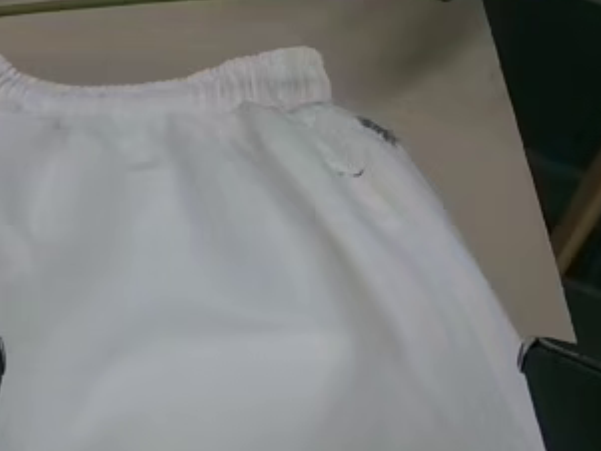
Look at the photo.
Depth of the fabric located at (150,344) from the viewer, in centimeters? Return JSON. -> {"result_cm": 20.8}
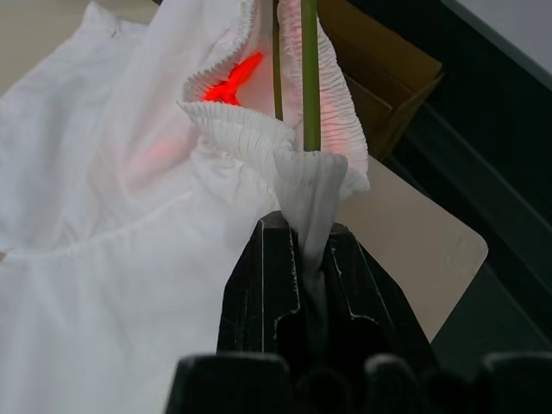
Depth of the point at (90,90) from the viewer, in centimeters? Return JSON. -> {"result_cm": 34.6}
